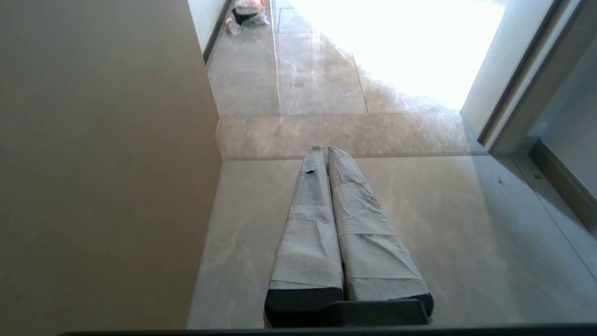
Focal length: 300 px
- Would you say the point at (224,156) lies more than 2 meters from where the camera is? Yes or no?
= no
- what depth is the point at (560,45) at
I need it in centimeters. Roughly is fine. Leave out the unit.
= 77
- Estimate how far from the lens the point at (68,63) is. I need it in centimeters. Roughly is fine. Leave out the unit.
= 37
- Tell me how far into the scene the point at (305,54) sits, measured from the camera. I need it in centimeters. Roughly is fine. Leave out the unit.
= 161
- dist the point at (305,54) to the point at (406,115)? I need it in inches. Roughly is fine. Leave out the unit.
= 27
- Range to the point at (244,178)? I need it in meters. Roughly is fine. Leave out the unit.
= 1.01
